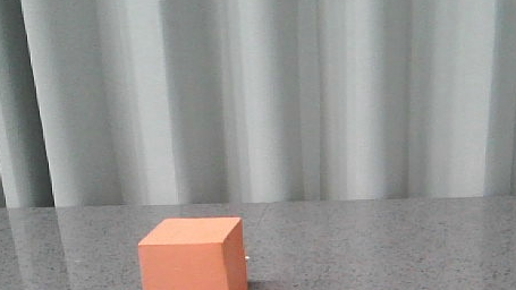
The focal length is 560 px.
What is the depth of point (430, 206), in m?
0.666
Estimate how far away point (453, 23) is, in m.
0.652
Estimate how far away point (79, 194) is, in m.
0.729
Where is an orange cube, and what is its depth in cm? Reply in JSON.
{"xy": [192, 257], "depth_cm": 38.2}
